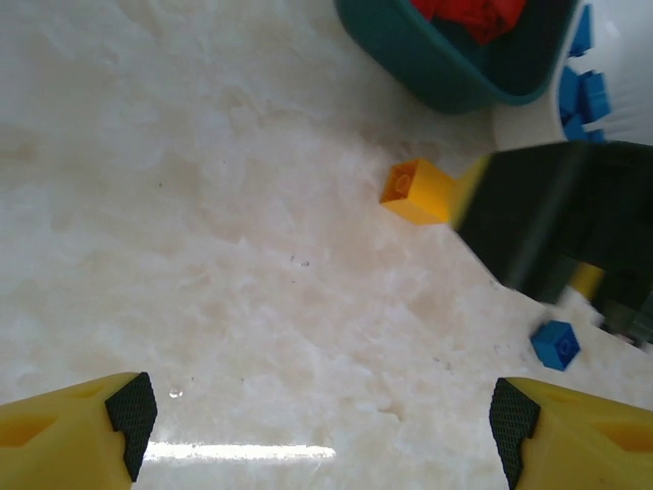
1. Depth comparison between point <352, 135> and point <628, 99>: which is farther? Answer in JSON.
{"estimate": "point <628, 99>"}
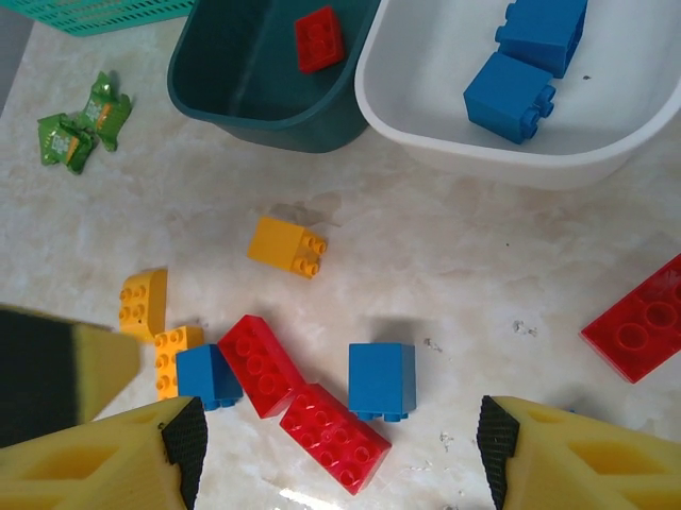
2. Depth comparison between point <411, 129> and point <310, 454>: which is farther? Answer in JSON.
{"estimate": "point <411, 129>"}
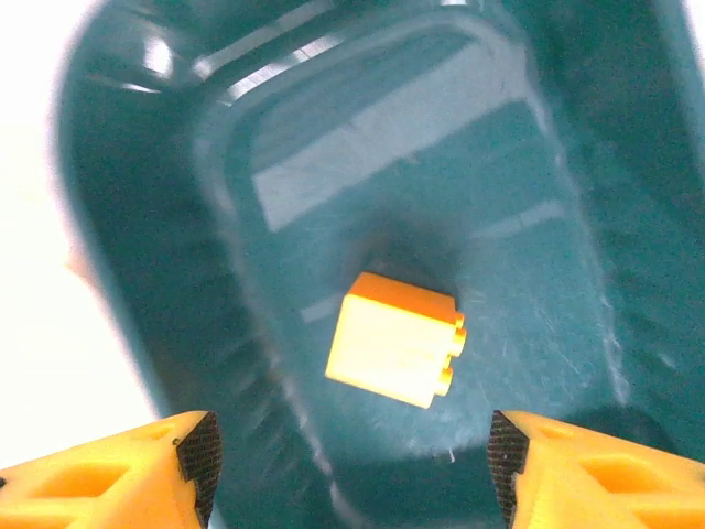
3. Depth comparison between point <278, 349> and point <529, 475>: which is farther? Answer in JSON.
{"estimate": "point <278, 349>"}
